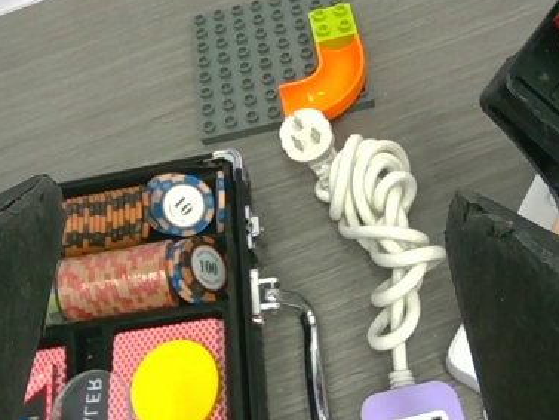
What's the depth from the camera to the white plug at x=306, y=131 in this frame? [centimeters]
About 40.6 centimeters

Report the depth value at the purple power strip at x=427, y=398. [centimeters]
About 31.6 centimeters

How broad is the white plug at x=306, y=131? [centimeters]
About 3.4 centimeters

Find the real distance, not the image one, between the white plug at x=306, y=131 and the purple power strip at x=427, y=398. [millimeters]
About 168 millimeters

